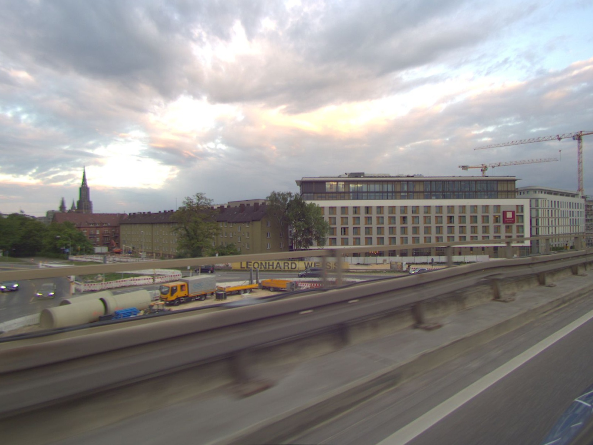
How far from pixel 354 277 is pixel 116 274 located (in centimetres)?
4222

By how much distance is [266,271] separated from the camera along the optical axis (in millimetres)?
75081

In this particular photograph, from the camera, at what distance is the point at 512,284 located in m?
6.80

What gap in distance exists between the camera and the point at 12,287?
50.8m

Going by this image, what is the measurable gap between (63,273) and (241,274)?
103 feet

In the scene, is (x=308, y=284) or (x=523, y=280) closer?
(x=523, y=280)

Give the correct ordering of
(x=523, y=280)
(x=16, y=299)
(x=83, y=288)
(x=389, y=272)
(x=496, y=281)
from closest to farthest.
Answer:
(x=496, y=281) < (x=523, y=280) < (x=16, y=299) < (x=83, y=288) < (x=389, y=272)

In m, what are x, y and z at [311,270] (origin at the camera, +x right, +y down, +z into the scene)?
(2.74, 8.12, 65.36)

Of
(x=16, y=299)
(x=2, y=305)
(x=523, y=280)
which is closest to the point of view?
(x=523, y=280)

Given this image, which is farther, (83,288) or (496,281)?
(83,288)

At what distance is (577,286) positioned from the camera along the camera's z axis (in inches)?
296

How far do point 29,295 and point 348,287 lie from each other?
44.5 meters

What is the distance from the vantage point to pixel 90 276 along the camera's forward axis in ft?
207

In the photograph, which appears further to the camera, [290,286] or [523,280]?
[290,286]

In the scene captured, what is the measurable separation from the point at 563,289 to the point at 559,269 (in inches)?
72.5

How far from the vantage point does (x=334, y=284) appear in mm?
59363

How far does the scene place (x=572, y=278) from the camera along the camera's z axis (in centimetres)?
856

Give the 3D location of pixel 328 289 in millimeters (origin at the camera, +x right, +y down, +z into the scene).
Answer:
(4818, 9825, 55960)

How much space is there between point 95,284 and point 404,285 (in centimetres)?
4618

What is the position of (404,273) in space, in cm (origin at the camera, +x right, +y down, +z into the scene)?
(2089, 961, 7194)

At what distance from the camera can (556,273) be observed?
8510mm

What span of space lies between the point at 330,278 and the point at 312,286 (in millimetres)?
7772

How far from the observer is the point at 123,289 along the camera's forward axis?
54306 mm
